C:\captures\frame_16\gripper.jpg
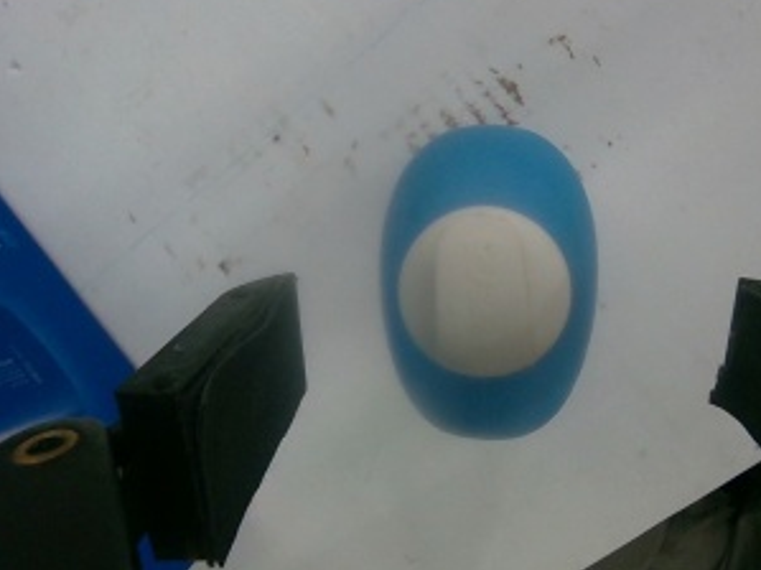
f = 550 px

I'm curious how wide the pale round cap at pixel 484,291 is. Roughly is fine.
approx. 33 millimetres
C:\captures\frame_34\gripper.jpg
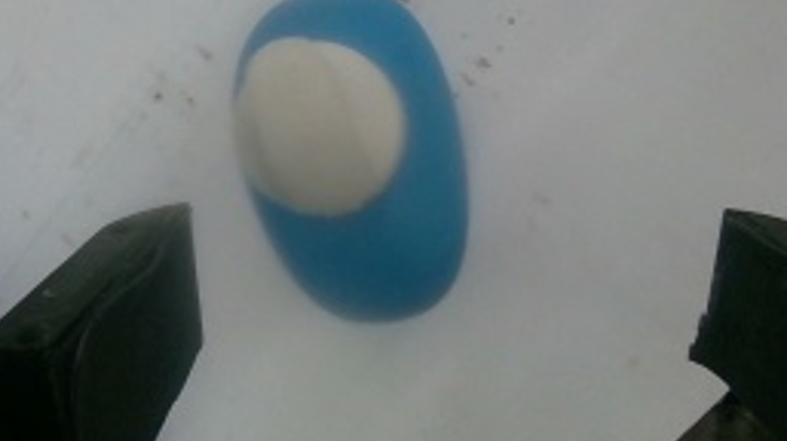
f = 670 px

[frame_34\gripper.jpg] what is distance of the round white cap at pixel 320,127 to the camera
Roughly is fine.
approx. 121 millimetres
